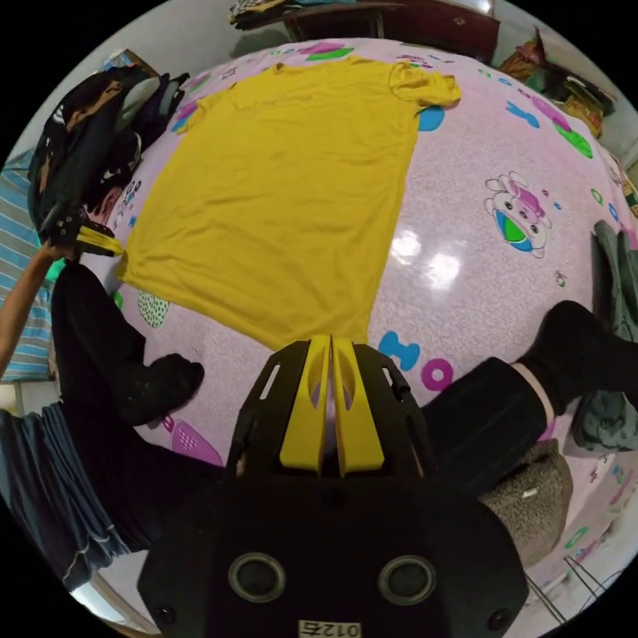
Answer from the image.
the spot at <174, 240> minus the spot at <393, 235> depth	4 inches
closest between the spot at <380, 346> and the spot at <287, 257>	the spot at <380, 346>
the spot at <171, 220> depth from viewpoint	14 inches
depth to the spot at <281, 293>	11 inches
